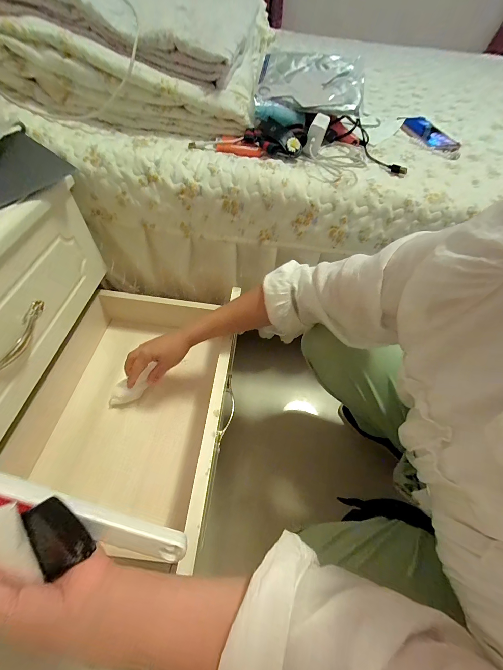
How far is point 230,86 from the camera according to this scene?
1.462 ft

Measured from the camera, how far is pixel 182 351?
389 mm

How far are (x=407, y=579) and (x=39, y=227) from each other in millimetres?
619

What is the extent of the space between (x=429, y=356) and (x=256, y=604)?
25.2 centimetres

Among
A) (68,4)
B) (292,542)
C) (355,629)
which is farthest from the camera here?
(68,4)

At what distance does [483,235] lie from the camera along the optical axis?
16.8cm

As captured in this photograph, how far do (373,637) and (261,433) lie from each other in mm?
479

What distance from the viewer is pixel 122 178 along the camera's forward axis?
41.4 centimetres

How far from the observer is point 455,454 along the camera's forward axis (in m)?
0.209

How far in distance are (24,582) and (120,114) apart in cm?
64.6

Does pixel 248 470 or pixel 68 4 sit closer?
pixel 68 4

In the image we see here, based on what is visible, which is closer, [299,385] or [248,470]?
[248,470]

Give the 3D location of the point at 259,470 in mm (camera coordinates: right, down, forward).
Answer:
(19, 331, 625)

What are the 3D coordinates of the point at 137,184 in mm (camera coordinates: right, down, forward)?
(-186, -247, 419)

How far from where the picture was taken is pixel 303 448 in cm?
64.9

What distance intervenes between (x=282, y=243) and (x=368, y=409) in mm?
331

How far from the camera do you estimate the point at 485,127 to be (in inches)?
26.03

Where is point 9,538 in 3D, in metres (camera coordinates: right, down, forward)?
(-0.224, 0.189, 0.238)

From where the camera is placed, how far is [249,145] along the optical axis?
45.1 cm

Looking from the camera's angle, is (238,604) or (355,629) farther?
(238,604)

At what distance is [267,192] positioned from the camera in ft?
1.417

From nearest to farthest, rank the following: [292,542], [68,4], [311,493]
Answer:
[292,542] < [68,4] < [311,493]

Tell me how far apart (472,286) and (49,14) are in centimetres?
66.7
